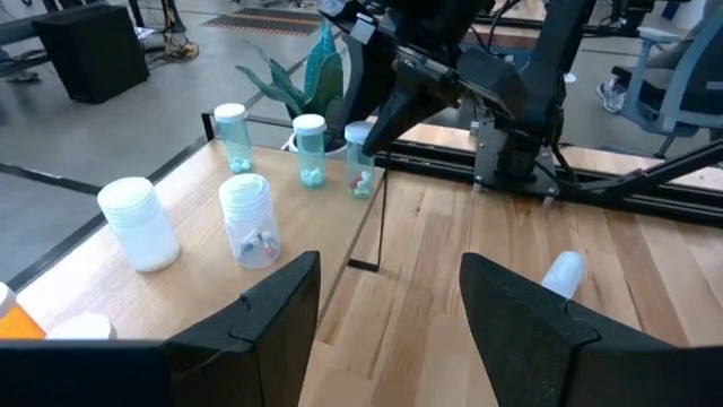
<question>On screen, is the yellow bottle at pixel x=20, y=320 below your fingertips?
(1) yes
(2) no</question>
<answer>(1) yes</answer>
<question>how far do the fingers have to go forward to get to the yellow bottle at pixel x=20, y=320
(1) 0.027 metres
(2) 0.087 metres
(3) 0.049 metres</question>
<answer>(3) 0.049 metres</answer>
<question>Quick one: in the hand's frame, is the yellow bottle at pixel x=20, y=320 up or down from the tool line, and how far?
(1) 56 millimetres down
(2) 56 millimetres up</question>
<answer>(1) 56 millimetres down</answer>
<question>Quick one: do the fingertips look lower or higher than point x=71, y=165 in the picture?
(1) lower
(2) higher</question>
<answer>(1) lower</answer>
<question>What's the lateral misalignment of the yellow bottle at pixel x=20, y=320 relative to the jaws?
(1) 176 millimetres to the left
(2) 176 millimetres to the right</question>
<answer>(1) 176 millimetres to the left</answer>
